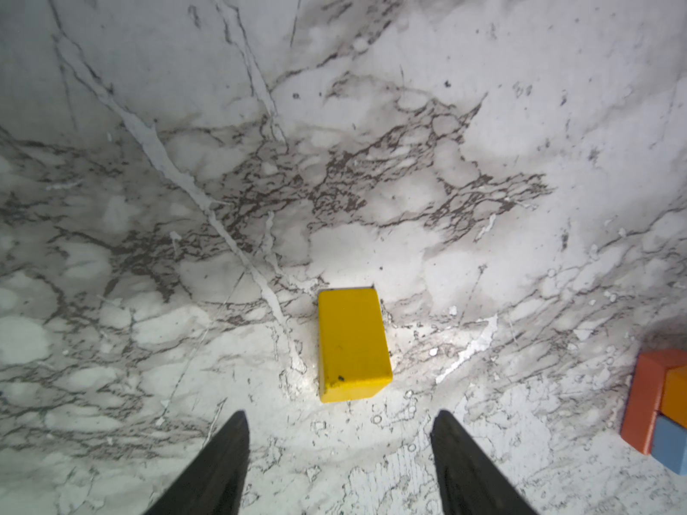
lens-to-separate yellow brick at (x=352, y=343) distance (m)	0.127
camera-nearest of the surface at (x=414, y=19) and the surface at (x=293, y=428)	surface at (x=414, y=19)
camera-to-surface at (x=356, y=275) distance (m)	0.141
the surface at (x=373, y=433) observed depth (m)	0.162
the separate yellow brick at (x=352, y=343) / the surface at (x=356, y=275) distance (m)	0.031
depth of the surface at (x=652, y=68) (m)	0.146
